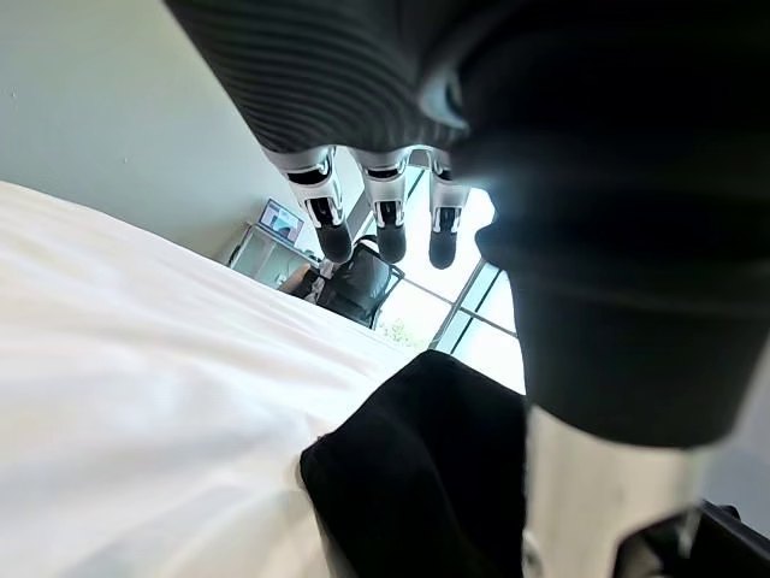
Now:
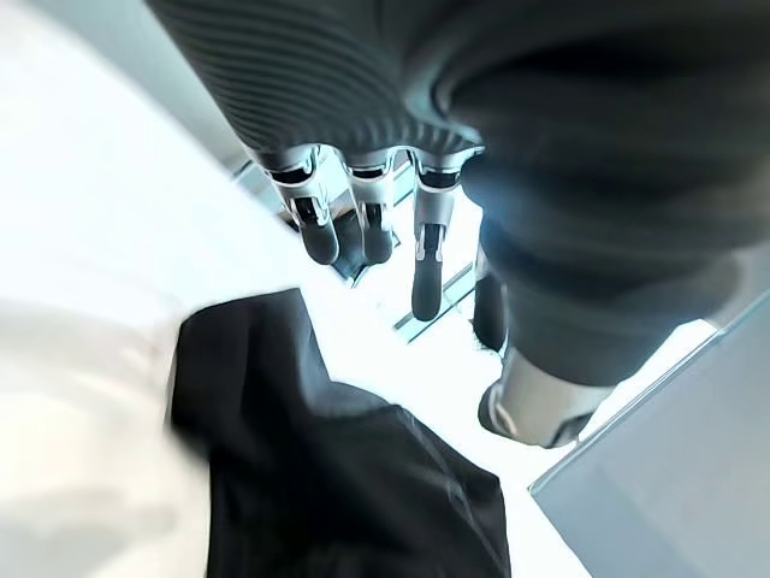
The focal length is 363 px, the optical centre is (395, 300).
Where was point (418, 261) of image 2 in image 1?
moved
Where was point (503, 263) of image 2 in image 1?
on the gripper
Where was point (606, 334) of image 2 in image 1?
on the gripper
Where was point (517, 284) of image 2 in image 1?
on the gripper
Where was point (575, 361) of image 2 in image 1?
on the gripper
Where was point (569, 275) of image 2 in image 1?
on the gripper
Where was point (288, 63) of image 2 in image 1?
on the gripper
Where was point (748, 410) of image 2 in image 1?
out of view
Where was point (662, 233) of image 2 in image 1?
on the gripper
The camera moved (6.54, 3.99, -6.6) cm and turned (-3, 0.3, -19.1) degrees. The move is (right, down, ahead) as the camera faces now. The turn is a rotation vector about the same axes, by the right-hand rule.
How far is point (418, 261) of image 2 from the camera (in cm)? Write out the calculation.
In image 1: it moved, so can't triangulate
Depth ~ 17.2 cm
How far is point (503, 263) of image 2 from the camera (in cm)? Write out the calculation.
In image 1: it moves with the camera, so can't triangulate
Depth ~ 6.7 cm
